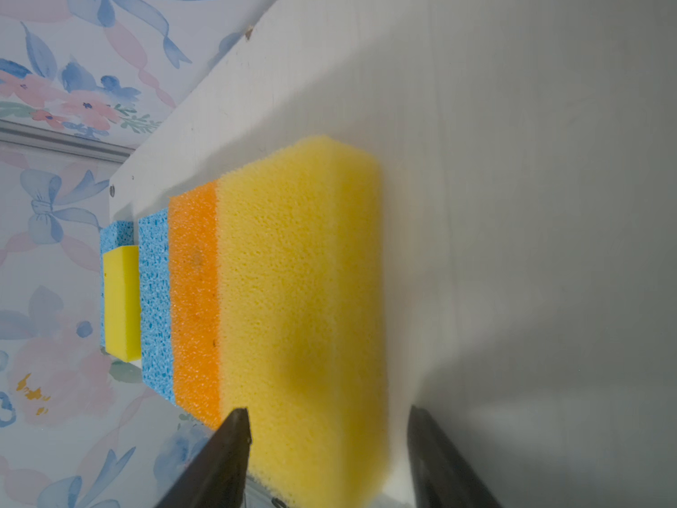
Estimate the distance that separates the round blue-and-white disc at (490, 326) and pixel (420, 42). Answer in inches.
No round blue-and-white disc visible
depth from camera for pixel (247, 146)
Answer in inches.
About 6.4 inches
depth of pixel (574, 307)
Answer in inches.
About 2.9 inches
